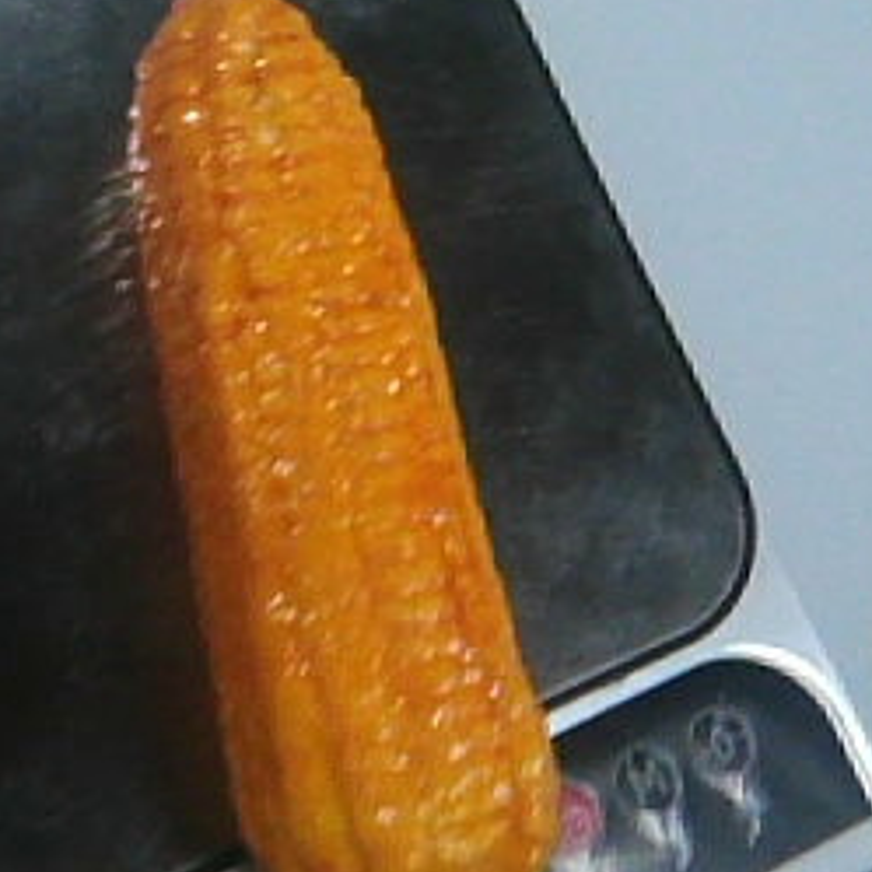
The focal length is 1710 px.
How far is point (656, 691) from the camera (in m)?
0.27
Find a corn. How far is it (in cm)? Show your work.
Position in the image: (390, 758)
Opposite edges: (185, 497), (459, 442)
Size in the image = sqrt((459 - 185)^2 + (497 - 442)^2) = 279 px
Physical size: about 3.5 cm
Distance = focal length * physical size / size in the image = 1710 * 3.5 / 279 = 21.5 cm
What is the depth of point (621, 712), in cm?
26.5
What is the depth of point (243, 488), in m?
0.21
